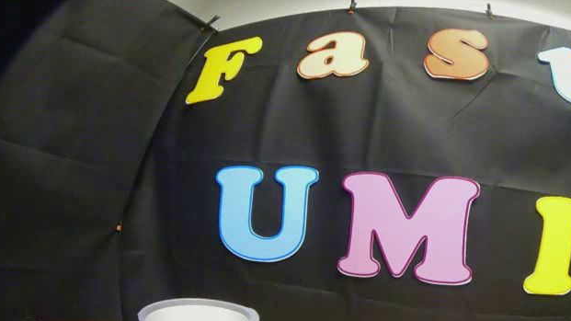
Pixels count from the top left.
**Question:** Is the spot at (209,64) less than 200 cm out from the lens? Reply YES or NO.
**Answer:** YES

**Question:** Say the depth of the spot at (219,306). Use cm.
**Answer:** Around 54.7 cm.

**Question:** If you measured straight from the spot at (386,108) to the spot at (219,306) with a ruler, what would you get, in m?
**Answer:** ~0.682 m

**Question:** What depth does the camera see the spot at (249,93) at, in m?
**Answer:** About 0.947 m.

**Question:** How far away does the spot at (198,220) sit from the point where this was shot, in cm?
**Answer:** Roughly 88.3 cm from the viewpoint.

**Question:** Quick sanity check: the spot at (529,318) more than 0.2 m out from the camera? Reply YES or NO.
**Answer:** YES

